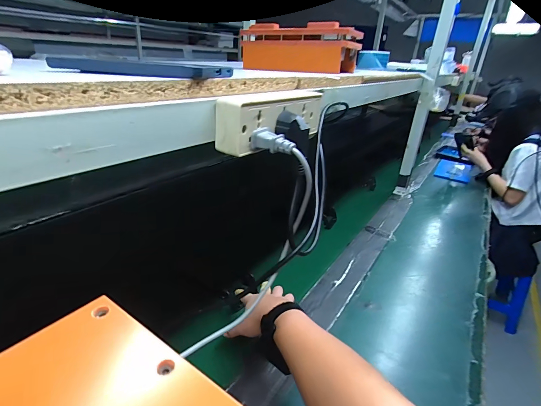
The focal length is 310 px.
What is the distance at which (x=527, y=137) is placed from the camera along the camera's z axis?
1383 mm

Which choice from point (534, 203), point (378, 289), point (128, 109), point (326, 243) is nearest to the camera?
point (128, 109)

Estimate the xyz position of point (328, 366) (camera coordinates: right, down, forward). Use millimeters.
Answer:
(62, 174, 330)

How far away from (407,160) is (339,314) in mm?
841

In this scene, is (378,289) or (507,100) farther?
(507,100)

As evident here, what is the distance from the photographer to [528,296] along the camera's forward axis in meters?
1.719

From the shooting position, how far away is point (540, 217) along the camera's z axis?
1.317m

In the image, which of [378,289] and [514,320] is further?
[514,320]

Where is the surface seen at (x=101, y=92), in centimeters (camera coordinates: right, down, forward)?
(-11.3, -7.4, 20.7)

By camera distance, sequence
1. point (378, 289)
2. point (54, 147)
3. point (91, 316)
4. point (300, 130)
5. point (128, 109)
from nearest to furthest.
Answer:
1. point (91, 316)
2. point (54, 147)
3. point (128, 109)
4. point (300, 130)
5. point (378, 289)

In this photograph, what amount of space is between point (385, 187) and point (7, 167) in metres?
1.334

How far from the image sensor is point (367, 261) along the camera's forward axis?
2.740ft

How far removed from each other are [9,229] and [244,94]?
100.7cm

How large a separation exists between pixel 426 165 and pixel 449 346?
1.295 meters

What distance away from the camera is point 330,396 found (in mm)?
317

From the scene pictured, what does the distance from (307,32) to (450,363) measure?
70.1 cm

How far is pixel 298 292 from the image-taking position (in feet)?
2.241

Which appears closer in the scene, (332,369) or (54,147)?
(54,147)

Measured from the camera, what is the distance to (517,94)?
4.443 feet

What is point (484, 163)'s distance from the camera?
1.494 metres

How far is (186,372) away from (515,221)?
1.820 m

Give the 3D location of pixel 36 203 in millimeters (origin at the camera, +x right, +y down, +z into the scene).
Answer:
(-757, 2, 1001)

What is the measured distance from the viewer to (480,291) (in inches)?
29.98
